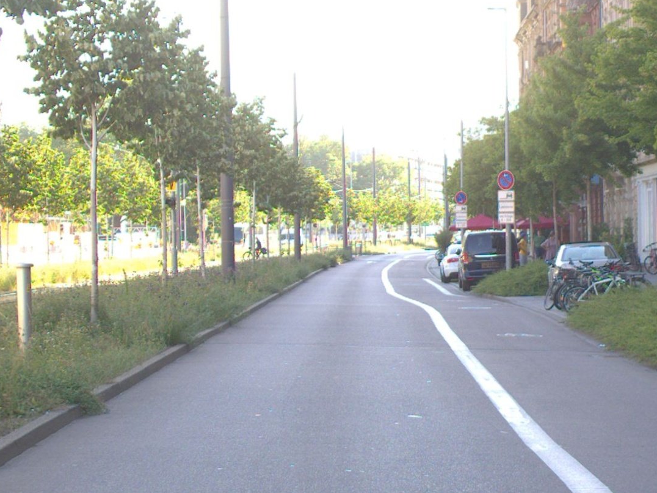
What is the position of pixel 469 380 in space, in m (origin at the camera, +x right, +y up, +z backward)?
(1.65, -1.55, -24.40)

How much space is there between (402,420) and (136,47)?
451 inches

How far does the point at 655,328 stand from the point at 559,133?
29.3m

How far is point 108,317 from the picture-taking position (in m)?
29.2

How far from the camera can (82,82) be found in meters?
28.9

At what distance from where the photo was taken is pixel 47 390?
1817 centimetres

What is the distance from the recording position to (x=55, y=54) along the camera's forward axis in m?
29.4

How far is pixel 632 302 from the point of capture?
37322mm

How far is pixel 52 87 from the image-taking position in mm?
29266

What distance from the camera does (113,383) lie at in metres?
20.7

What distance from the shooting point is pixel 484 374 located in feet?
84.6

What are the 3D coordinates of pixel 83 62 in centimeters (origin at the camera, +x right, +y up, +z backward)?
(-337, 251, -2895)

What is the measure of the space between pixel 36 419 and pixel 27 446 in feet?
7.95

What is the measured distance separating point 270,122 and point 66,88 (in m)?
29.8

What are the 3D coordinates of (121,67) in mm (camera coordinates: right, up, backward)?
(-2775, 2394, -28275)

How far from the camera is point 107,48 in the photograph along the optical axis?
2822 centimetres
